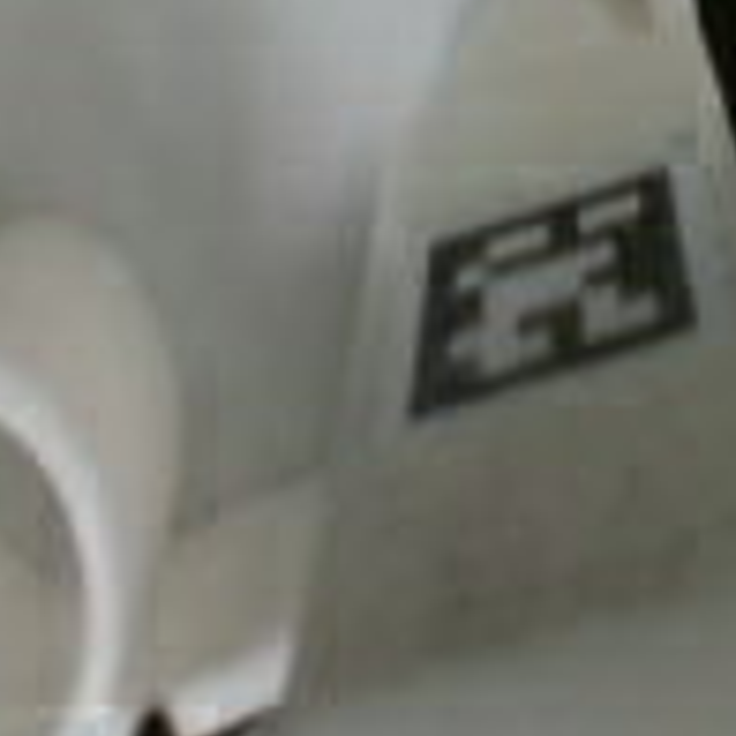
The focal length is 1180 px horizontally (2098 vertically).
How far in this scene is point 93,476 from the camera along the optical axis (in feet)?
0.445

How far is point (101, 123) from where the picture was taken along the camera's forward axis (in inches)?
6.00

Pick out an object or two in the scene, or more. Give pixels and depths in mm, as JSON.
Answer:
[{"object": "tagged white square plastic post", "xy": [559, 326], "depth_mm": 81}]

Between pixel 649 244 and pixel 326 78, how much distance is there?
2.73 inches

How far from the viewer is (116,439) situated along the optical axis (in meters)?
0.141

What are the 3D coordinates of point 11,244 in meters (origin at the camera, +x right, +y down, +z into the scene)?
(-0.044, -0.009, 0.152)

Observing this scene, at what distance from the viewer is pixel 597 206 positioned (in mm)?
93

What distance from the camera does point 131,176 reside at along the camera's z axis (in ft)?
0.504

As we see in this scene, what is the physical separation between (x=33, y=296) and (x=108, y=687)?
28 mm

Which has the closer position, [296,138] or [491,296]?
[491,296]

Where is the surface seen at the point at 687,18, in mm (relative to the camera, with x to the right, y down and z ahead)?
(31, -19, 113)

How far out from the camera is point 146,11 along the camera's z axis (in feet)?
0.488

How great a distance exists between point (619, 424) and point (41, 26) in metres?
0.101

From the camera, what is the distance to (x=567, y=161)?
0.332 ft

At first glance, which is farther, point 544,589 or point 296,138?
point 296,138

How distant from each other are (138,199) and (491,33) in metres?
0.049

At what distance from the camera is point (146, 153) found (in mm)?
153

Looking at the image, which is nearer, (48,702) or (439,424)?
(439,424)
